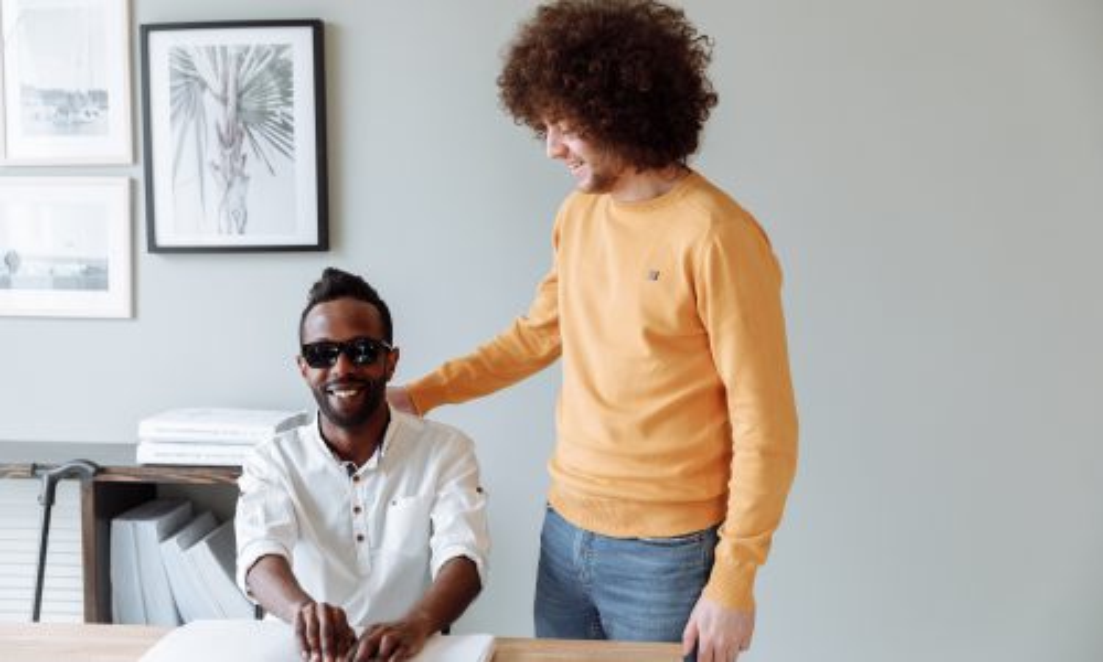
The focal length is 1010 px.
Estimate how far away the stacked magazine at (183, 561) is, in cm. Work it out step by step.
Opposite edges: (110, 608), (256, 609)
Actual span: about 32.9 cm
Span in pixels = sqrt((256 - 110)^2 + (609 - 608)^2) = 146 px
Distance = focal length * actual span / span in pixels = 1010 * 32.9 / 146 = 227.6 cm
